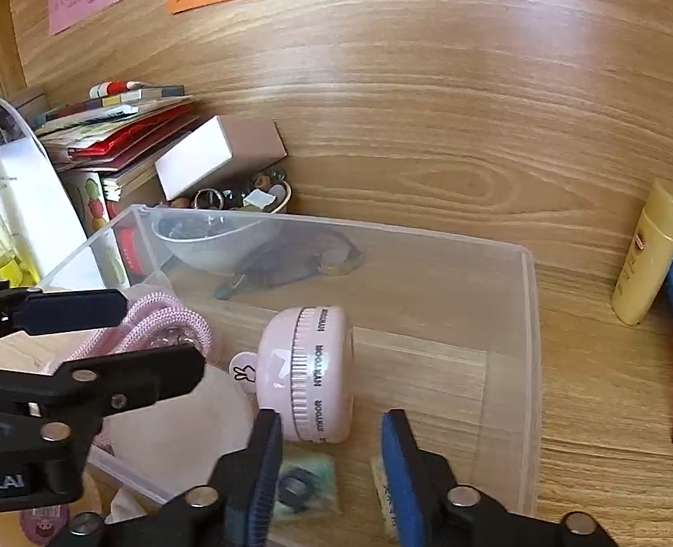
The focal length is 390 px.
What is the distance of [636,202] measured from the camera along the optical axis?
0.742 feet

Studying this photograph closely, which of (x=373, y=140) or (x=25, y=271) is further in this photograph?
(x=25, y=271)

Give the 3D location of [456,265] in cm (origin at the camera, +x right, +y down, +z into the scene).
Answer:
(6.1, -0.5, 19.6)

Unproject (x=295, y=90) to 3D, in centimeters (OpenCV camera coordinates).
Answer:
(-3.0, -14.2, 28.0)

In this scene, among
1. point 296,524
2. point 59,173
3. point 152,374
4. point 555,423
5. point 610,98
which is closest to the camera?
point 152,374

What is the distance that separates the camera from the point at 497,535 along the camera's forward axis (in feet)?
0.187

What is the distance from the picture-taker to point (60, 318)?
0.145 m

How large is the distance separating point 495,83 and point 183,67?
0.818 ft

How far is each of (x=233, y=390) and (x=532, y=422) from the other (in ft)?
0.397

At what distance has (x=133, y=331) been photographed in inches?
8.18

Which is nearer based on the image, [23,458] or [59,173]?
[23,458]

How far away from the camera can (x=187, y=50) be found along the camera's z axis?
0.282 metres

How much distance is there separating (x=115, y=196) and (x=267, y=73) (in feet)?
0.482

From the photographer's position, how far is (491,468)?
0.161 m

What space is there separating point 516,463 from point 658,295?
0.263 metres

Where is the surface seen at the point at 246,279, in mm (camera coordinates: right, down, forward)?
(-60, 4, 261)

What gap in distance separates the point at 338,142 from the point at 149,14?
213 mm

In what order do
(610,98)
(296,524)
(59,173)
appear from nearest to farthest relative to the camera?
(296,524), (610,98), (59,173)

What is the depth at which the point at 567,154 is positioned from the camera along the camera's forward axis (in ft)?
0.767

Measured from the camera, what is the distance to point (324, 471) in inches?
6.16

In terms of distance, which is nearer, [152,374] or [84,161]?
[152,374]

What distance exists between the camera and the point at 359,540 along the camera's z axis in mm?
140

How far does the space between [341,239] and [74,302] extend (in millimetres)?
138
